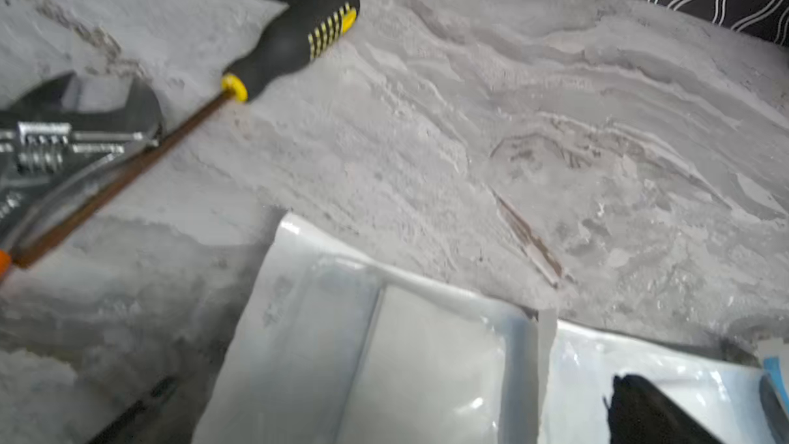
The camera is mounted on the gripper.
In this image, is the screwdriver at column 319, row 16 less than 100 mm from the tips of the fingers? No
